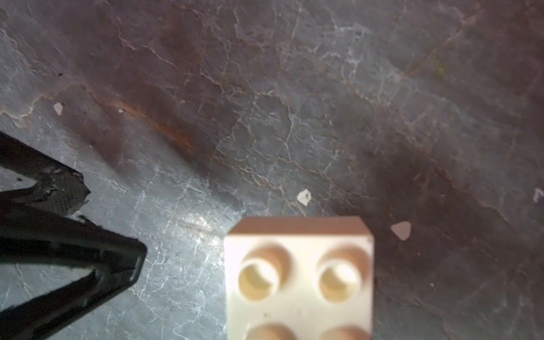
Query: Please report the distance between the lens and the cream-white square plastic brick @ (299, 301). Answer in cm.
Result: Around 6.0 cm.
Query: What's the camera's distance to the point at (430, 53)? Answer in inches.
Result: Estimated at 5.1 in.
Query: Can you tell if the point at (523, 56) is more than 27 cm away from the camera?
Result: no
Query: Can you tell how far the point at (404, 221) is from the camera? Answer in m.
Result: I'd say 0.131 m.
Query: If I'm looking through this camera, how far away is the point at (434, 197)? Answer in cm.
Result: 12.8 cm or so.
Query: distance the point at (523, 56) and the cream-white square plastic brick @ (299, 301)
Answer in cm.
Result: That's roughly 13.9 cm.
